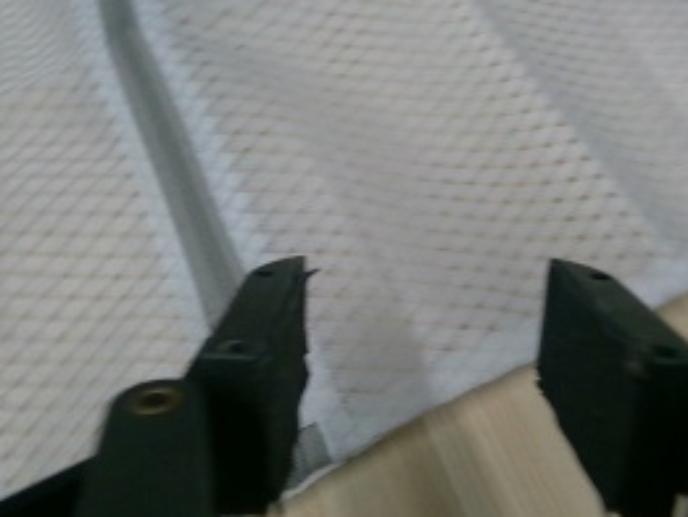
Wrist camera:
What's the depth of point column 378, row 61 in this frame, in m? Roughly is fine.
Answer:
0.20 m.
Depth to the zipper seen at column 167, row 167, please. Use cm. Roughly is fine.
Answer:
18 cm.
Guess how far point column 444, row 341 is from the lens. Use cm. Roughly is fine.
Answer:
16 cm.
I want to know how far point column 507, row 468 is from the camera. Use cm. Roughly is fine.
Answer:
14 cm.
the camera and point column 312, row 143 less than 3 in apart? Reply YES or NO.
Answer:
NO.
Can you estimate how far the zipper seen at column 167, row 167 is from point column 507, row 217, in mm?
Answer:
108 mm.
